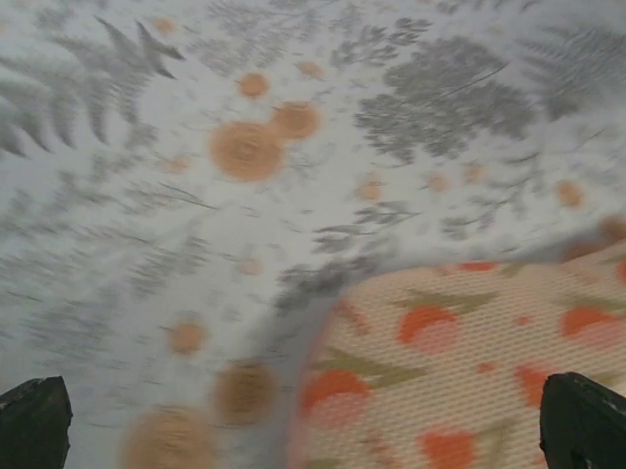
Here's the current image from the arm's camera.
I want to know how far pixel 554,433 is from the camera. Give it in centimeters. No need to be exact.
9 centimetres.

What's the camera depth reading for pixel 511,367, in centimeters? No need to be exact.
21 centimetres.

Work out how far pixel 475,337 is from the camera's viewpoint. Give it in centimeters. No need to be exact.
22 centimetres.

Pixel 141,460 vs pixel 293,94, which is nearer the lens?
Pixel 141,460.

